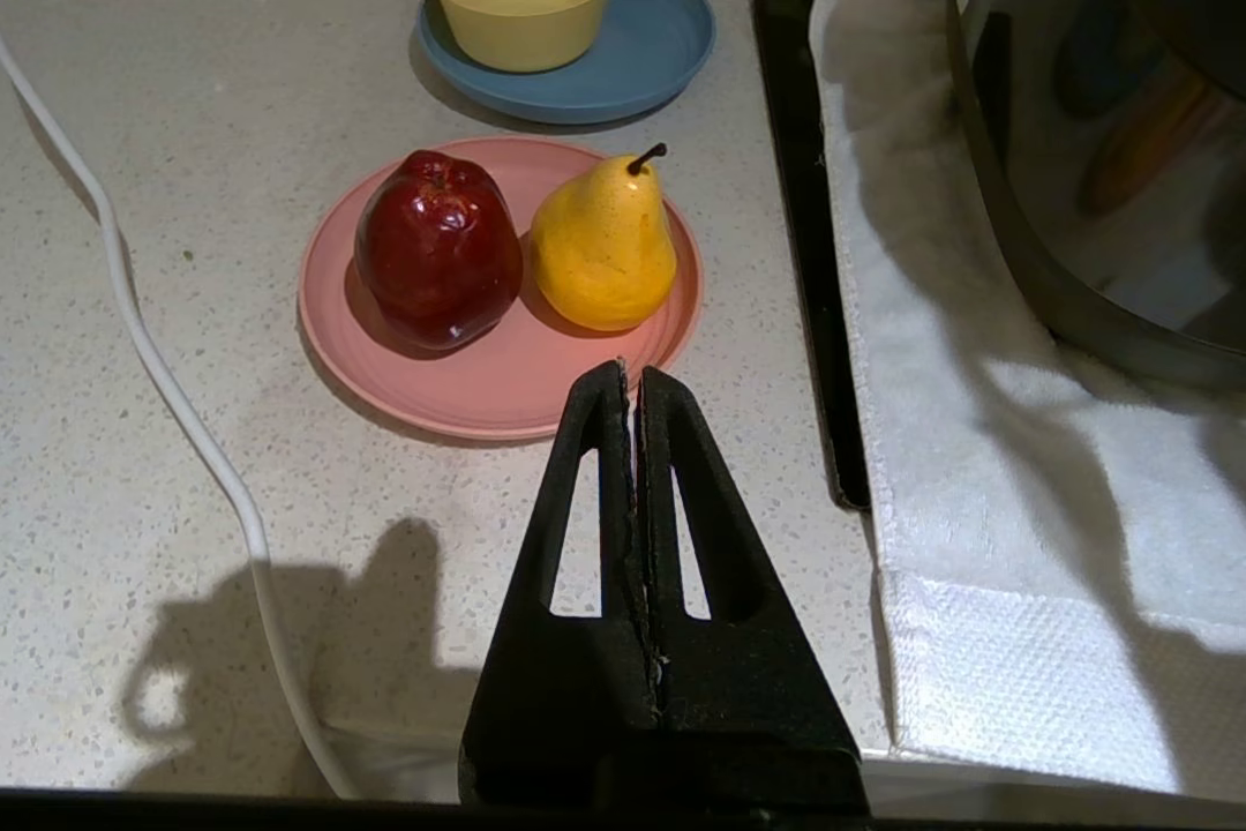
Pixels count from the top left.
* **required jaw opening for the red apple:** 6 centimetres.
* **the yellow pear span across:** 6 centimetres.
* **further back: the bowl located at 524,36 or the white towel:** The bowl.
